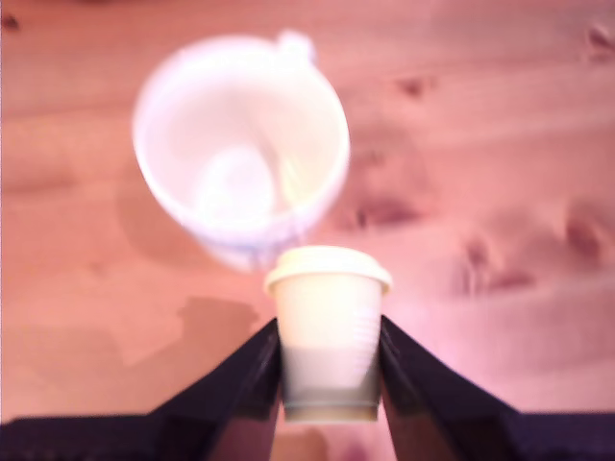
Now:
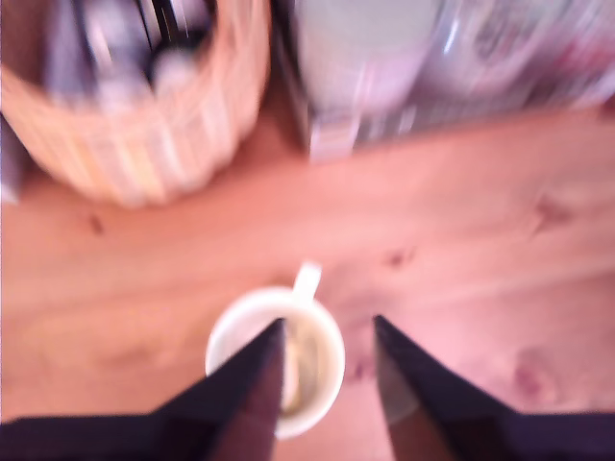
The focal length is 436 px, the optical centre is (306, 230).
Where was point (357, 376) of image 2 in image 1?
[360, 224]
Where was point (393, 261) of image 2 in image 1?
[408, 90]
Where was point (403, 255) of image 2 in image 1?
[420, 85]
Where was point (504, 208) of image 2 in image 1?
[550, 38]
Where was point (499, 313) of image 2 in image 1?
[545, 157]
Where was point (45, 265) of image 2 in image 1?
out of view
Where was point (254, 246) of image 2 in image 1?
hidden
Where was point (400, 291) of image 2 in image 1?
[417, 125]
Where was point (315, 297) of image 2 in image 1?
hidden
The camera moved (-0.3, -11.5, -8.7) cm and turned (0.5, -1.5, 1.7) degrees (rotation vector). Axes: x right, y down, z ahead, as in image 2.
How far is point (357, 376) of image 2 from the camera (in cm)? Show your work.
Match in image 1: (360, 224)
Lens distortion: small
With the camera's turn undone = (360, 224) rotated by (-0.5, 1.5, -1.7) degrees = (371, 226)
Shift in y = 226 − 376 = -150 px
Pixels from centre = 226 − 230 = -4 px
Depth = (focal length × move down − pixels from centre × move ahead) / shift = (436 × (-11.5) − (-4) × (-8.7)) / (-150) = (-5014 − 34.8) / (-150) = -5048.8 / (-150) = 33.7 cm
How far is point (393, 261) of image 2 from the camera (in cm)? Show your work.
Match in image 1: (408, 90)
Lens distortion: small
With the camera's turn undone = (408, 90) rotated by (-0.5, 1.5, -1.7) degrees = (416, 90)
Shift in y = 90 − 261 = -171 px
Pixels from centre = 90 − 230 = -140 px
Depth = (focal length × move down − pixels from centre × move ahead) / shift = (436 × (-11.5) − (-140) × (-8.7)) / (-171) = (-5014 − 1218) / (-171) = -6232 / (-171) = 36.4 cm
